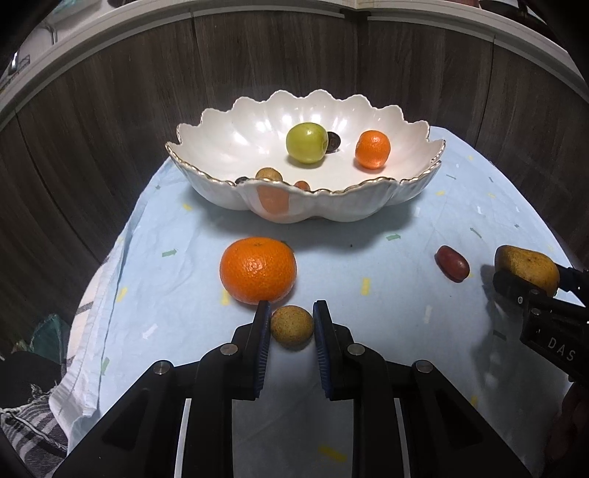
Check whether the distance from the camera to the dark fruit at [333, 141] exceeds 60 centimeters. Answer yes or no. no
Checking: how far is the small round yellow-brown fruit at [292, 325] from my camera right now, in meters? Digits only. 0.114
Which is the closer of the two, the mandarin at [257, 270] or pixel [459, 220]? mandarin at [257, 270]
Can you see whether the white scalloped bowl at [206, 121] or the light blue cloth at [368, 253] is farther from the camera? white scalloped bowl
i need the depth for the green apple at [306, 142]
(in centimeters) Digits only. 21.7
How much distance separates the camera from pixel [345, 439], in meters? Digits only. 0.085
